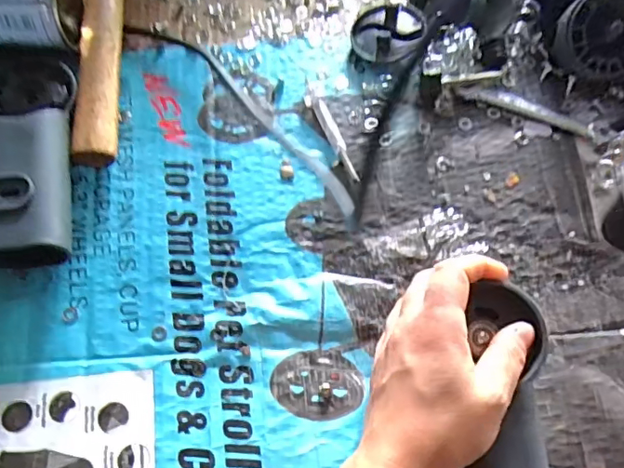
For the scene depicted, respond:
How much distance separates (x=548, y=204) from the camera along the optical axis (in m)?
0.40

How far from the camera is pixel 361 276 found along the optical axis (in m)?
0.37

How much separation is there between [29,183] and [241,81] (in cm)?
17.6

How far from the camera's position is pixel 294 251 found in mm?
367

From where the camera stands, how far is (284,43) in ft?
1.50

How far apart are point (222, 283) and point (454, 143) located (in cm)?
20.3

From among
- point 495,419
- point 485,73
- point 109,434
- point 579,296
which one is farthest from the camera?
point 485,73

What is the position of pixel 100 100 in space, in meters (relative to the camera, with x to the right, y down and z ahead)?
(-0.150, -0.091, 0.386)

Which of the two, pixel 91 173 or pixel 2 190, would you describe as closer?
pixel 2 190

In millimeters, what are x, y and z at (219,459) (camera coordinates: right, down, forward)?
(-55, 135, 298)

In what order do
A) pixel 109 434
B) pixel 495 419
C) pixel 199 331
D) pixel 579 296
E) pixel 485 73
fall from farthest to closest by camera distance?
1. pixel 485 73
2. pixel 579 296
3. pixel 199 331
4. pixel 109 434
5. pixel 495 419

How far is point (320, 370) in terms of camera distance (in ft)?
1.10

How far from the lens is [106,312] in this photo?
1.119ft

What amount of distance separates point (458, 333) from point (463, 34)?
26.5 centimetres

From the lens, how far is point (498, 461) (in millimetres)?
274

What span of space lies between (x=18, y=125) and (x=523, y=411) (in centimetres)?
36.3

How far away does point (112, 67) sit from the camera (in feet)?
1.32

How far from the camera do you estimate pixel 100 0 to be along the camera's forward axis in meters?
0.43

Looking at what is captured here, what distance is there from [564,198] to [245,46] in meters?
0.27

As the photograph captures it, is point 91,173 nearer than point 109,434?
No

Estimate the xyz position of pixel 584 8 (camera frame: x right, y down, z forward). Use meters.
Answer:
(0.198, -0.160, 0.431)

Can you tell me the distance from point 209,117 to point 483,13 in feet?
0.75

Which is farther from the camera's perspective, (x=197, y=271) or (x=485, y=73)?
(x=485, y=73)
